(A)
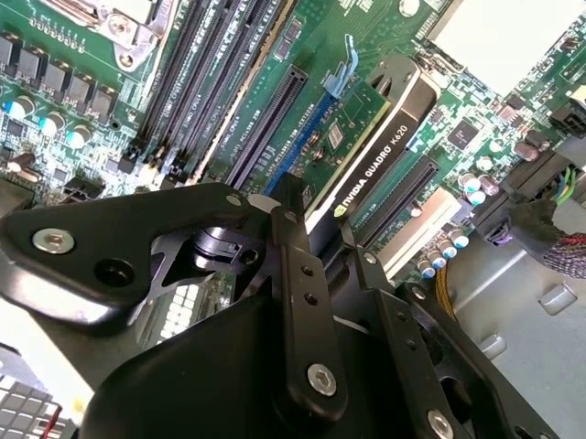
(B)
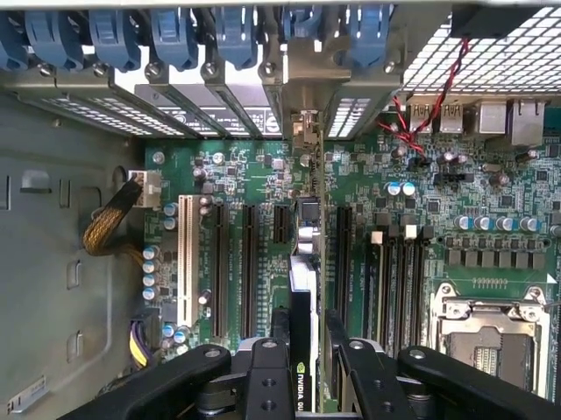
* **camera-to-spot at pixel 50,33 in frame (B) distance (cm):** 11
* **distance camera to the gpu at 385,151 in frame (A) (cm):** 12
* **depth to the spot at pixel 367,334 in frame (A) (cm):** 9
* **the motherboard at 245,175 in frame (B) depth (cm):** 23
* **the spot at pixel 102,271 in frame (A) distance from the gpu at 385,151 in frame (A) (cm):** 9
